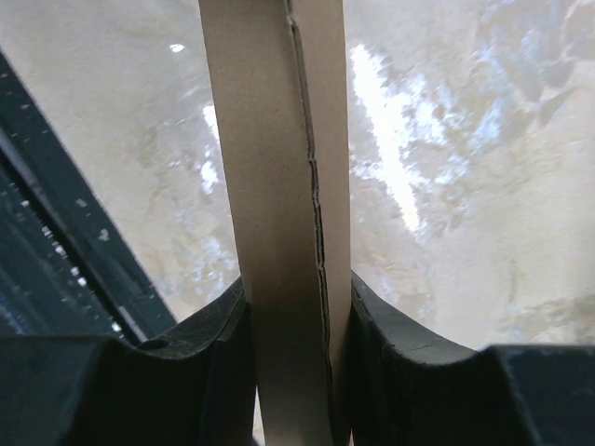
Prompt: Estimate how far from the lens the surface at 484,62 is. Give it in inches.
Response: 7.9 in

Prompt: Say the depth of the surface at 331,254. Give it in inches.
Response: 3.6 in

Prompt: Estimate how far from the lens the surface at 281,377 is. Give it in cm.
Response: 10.7 cm

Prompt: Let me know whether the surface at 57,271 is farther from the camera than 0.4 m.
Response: no

